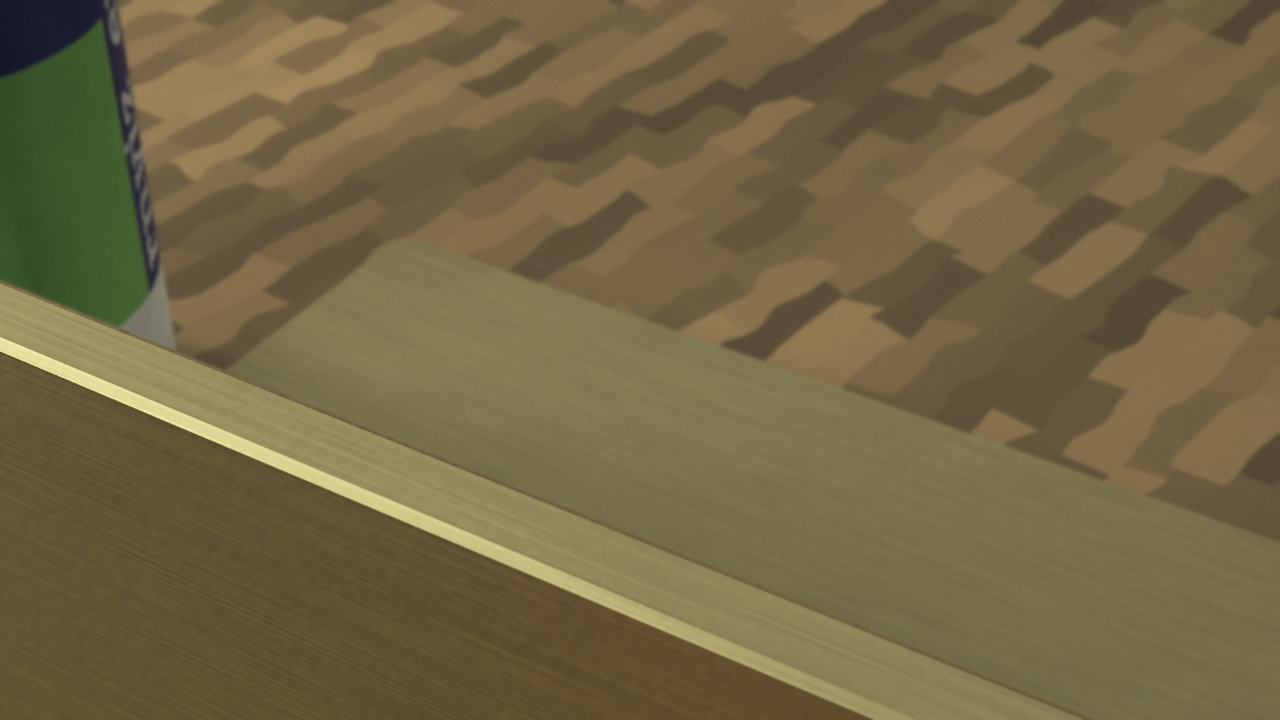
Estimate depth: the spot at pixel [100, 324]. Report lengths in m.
approx. 0.238 metres
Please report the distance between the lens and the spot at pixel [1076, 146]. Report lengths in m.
approx. 0.686 metres
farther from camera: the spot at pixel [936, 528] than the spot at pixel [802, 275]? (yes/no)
no
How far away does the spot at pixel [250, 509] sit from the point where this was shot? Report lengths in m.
approx. 0.233 metres
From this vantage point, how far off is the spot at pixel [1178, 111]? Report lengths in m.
approx. 0.702 metres
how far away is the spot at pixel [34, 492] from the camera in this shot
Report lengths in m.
approx. 0.262 metres
